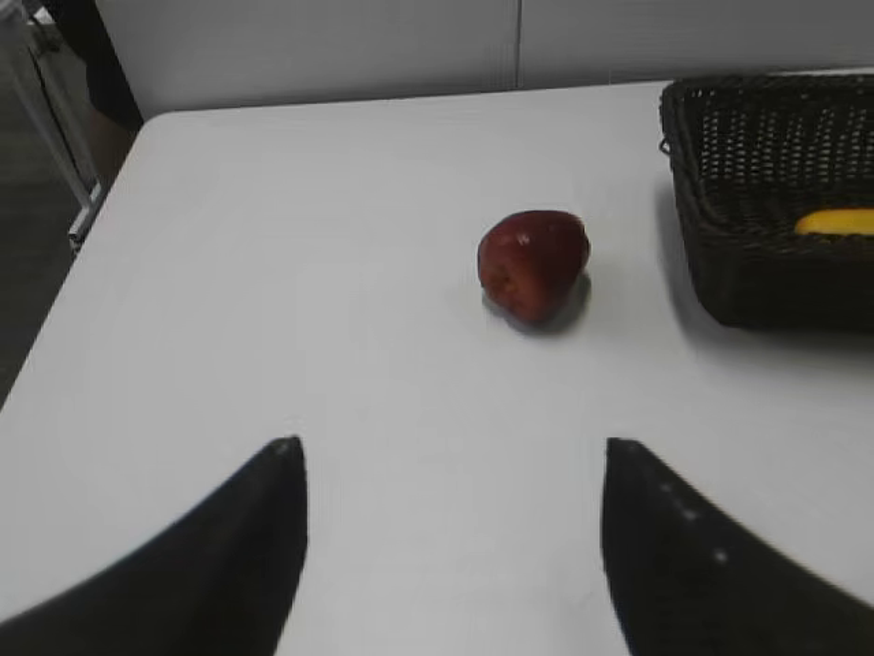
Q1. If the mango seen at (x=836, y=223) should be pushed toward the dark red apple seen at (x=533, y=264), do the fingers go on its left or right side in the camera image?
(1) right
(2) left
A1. 1

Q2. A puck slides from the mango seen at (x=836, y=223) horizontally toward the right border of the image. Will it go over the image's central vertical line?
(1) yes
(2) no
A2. 2

